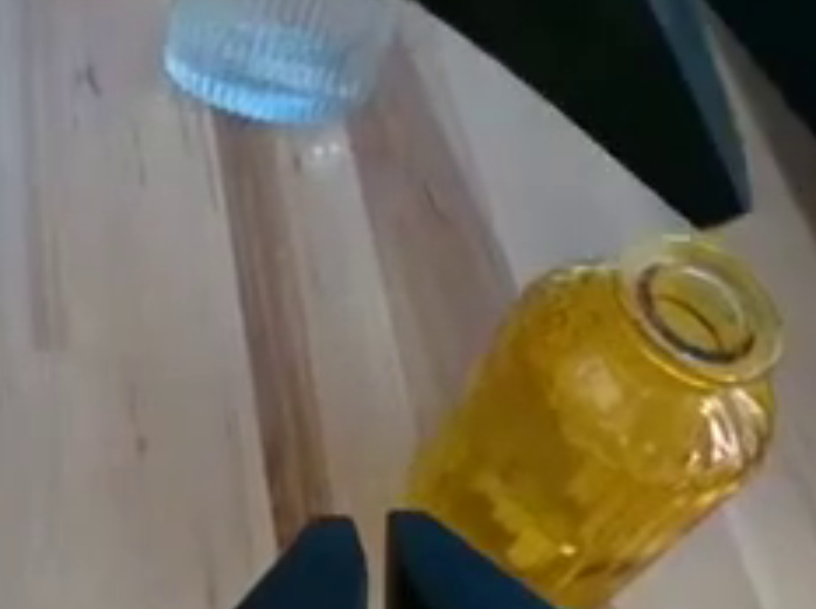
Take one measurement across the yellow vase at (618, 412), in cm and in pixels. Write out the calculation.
True size ≈ 5.6 cm
Endpoints: (501, 329), (732, 493)
Size in pixels = √((732 - 501)² + (493 - 329)²) = 283 px
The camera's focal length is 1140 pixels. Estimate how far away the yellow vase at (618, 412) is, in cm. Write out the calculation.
Distance = focal length · true size / size in pixels = 1140 · 5.6 / 283 = 22.6 cm
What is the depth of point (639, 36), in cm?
19.3
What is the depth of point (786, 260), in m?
0.385
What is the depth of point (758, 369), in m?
0.217
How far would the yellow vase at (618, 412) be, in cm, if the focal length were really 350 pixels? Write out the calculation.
Distance = focal length · true size / size in pixels = 350 · 5.6 / 283 = 6.9 cm
